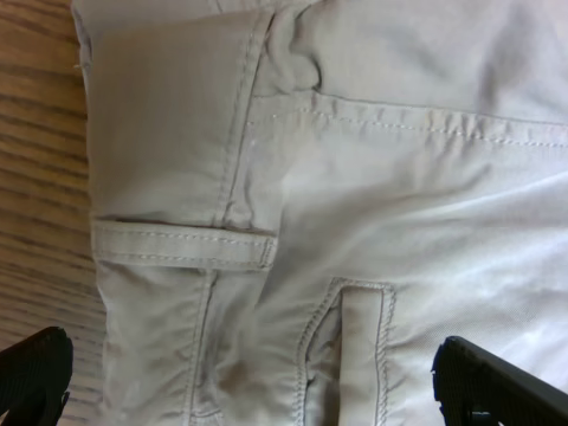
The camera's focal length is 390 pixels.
- up/down move to align with the cloth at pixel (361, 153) (tool frame): 31mm up
- fingertips to the cloth along approach axis: 64mm
- the cloth left-right relation to gripper: right
